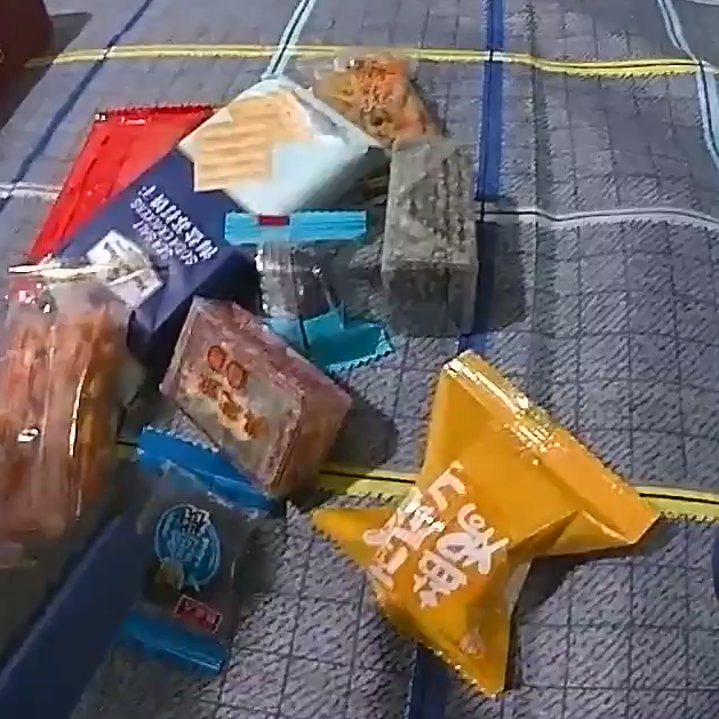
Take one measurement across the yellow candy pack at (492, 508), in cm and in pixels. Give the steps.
Physical size ≈ 6.4 cm
Edge pixels: (391, 620), (563, 430)
Size in the image = √((563 − 391)² + (620 − 430)²) = 256 px
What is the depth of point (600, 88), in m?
0.31
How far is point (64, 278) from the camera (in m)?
0.21
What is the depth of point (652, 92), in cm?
30.9
